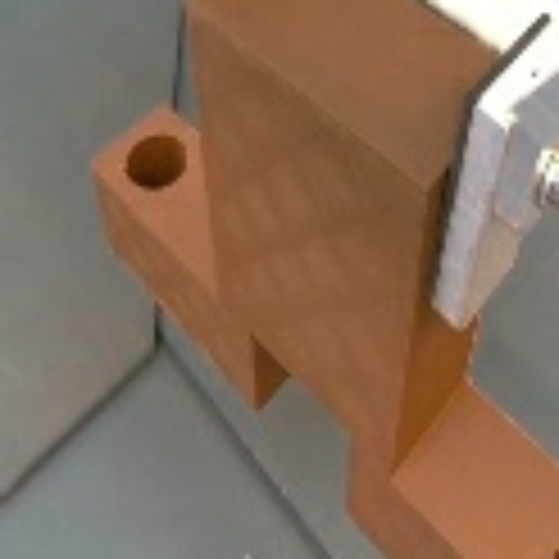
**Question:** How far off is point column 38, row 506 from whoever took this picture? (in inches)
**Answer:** 15.7

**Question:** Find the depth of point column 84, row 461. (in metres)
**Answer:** 0.412

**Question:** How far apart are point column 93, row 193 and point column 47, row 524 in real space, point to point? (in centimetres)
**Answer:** 14.3

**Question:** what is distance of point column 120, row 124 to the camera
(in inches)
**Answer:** 16.9

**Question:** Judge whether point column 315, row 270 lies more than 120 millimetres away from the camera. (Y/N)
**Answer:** Y

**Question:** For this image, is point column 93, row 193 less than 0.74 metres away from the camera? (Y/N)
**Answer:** Y

